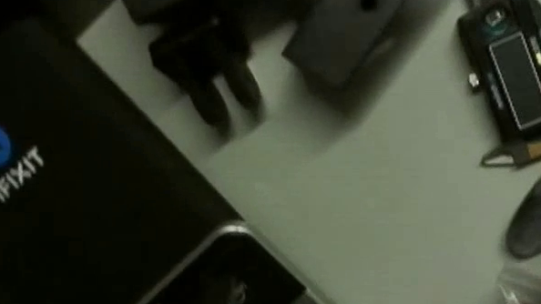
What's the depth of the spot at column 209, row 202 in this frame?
about 33.4 centimetres
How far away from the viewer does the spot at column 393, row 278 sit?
about 34.0 centimetres
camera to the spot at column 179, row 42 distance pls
about 30.2 centimetres
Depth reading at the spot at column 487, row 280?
about 33.1 centimetres
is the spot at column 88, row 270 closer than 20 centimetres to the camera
no
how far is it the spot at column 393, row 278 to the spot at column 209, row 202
about 10.3 centimetres
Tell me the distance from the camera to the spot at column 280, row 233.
about 34.5 centimetres
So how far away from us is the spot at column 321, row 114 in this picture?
about 32.6 centimetres
